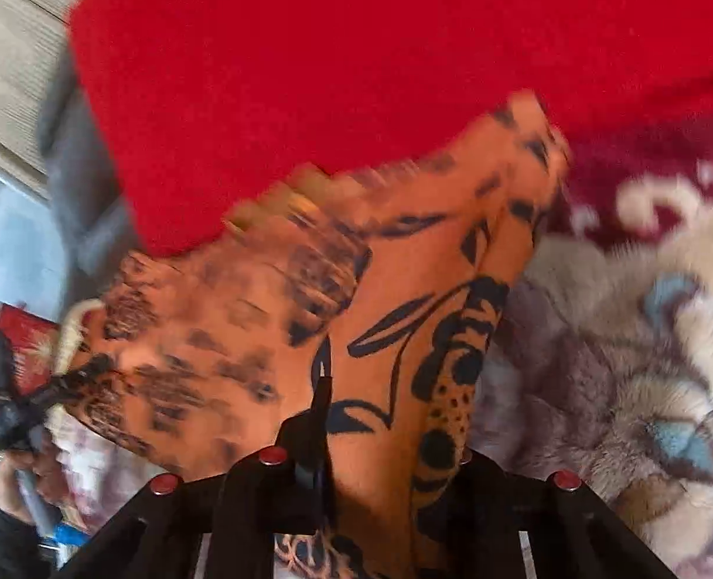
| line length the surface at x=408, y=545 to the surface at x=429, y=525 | 7 millimetres. |
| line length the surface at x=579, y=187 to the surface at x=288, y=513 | 235 millimetres. |
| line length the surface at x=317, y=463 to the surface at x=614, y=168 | 240 millimetres. |
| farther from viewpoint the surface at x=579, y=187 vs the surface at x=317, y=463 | The surface at x=579, y=187. |
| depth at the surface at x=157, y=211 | 411 millimetres. |
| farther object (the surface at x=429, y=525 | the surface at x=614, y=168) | The surface at x=614, y=168. |
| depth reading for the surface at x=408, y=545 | 66 millimetres. |
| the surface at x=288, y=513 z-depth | 70 millimetres. |
